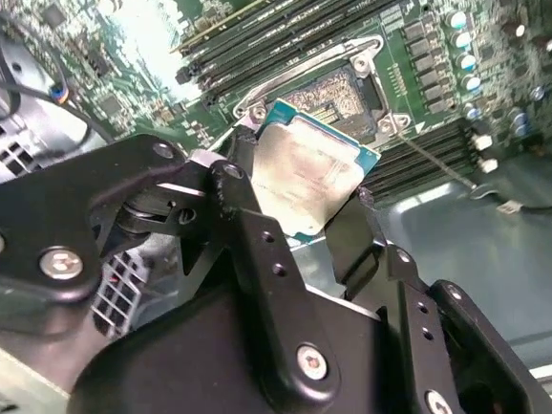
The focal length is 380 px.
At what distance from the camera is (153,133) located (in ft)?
0.857

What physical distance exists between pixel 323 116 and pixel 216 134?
0.074 m

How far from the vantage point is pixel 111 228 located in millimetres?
95

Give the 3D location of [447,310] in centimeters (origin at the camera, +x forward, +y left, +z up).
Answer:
(10.8, -4.9, -2.9)

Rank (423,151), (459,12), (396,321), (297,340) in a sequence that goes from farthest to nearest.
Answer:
(423,151) → (459,12) → (396,321) → (297,340)

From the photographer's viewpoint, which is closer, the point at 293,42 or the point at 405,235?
the point at 293,42

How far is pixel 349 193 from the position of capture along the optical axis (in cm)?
14.8

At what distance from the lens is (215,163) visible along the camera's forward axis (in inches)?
4.50

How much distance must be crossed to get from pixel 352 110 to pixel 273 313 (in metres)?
0.201

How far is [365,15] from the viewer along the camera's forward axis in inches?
8.39

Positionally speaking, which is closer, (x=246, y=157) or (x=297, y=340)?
(x=297, y=340)

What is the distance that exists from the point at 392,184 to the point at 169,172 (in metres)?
0.215

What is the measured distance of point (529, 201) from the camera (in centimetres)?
23.7

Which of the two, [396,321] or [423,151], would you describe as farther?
[423,151]

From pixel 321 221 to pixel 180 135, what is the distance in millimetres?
146

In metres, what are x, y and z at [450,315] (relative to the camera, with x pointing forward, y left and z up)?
(0.107, -0.049, -0.031)

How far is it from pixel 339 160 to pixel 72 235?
0.096 meters

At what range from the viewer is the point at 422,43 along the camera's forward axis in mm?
219

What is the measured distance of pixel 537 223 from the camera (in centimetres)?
22.7

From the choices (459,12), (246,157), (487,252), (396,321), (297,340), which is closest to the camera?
(297,340)

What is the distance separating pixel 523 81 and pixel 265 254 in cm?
24.0

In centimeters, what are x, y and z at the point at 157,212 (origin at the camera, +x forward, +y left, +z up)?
(10.2, 3.2, -0.2)

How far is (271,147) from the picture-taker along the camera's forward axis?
0.445 feet
